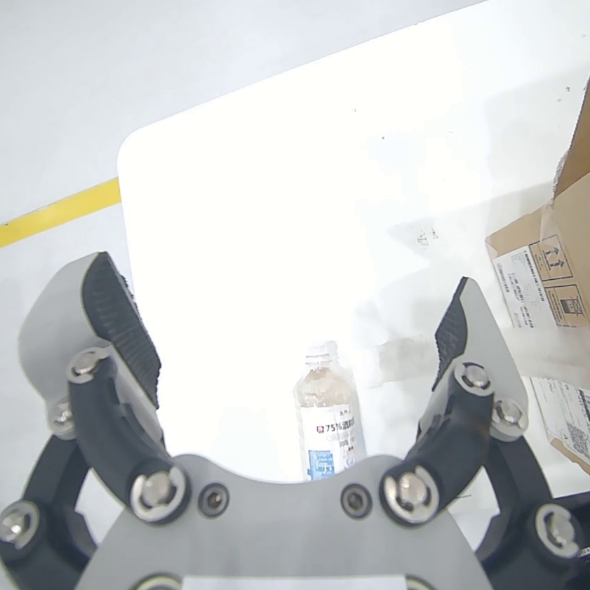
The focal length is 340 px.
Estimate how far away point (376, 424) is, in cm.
39.3
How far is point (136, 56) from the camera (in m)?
1.277
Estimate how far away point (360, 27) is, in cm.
108.4
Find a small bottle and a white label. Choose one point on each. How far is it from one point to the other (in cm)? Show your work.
Small bottle: pixel (323, 396), depth ≈ 36.0 cm
White label: pixel (330, 431), depth ≈ 34.2 cm
Offset across the image ≈ 3.1 cm
Depth offset = 36.0 - 34.2 = 1.8 cm
Distance = √(offset across the image² + depth offset²) = √(3.1² + 1.8²) = 3.6 cm
